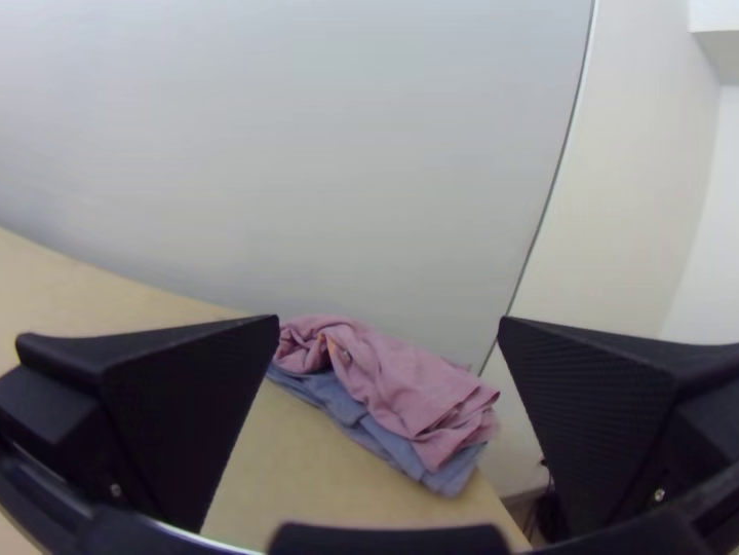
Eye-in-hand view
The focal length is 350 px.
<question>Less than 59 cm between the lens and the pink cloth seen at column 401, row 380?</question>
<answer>yes</answer>
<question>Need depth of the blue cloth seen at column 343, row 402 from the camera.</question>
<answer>37.0 cm, roughly.</answer>
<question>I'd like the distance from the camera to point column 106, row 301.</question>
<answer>About 41.2 cm from the camera.</answer>
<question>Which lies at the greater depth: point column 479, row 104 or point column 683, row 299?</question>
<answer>Point column 683, row 299 sits farther back.</answer>
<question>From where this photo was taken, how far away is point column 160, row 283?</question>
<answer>Approximately 55.6 cm.</answer>
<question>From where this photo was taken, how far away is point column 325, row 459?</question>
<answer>Around 32.3 cm.</answer>
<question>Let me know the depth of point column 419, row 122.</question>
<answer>Estimated at 58.2 cm.</answer>
